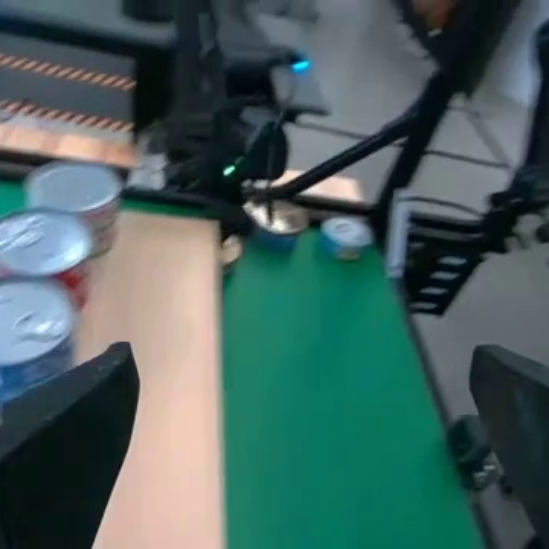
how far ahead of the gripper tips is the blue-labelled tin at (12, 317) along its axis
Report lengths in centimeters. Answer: 22.9 centimeters forward.
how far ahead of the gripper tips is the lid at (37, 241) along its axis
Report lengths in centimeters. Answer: 30.8 centimeters forward.
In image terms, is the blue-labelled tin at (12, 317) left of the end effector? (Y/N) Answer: Y
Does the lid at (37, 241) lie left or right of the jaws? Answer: Left, no doubt.
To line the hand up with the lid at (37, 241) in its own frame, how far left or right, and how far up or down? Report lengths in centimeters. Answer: Shift 20.4 centimeters left and 5.8 centimeters down.
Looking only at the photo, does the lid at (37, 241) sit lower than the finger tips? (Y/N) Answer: N.
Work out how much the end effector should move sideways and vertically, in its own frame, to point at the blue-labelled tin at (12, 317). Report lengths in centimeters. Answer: You'd move 19.3 centimeters left and 9.3 centimeters down.
